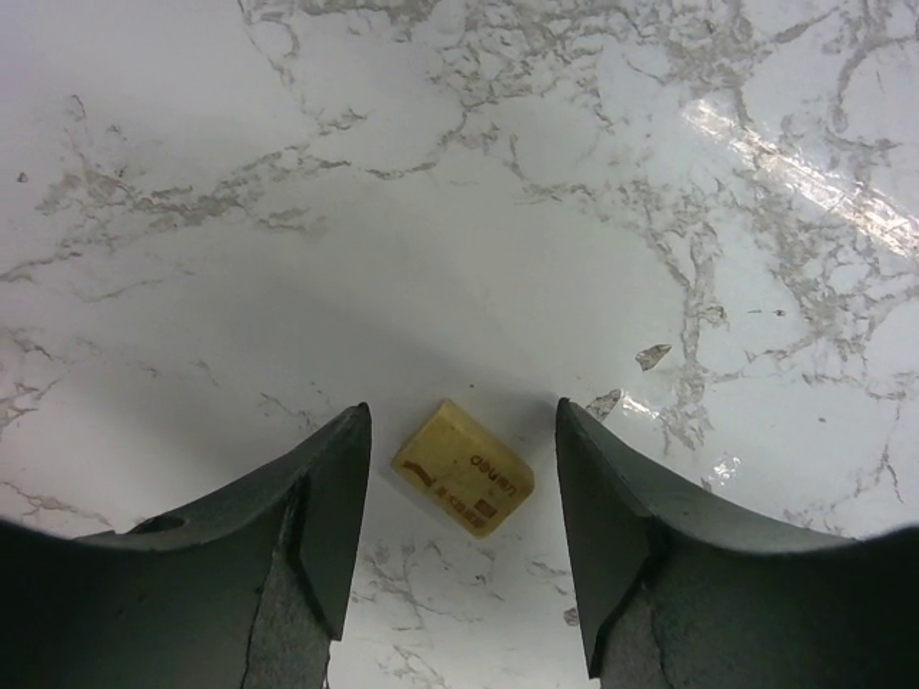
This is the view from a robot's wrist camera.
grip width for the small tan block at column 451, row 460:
2.2 cm.
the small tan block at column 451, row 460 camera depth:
14.2 cm.
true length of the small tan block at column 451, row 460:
3.2 cm.
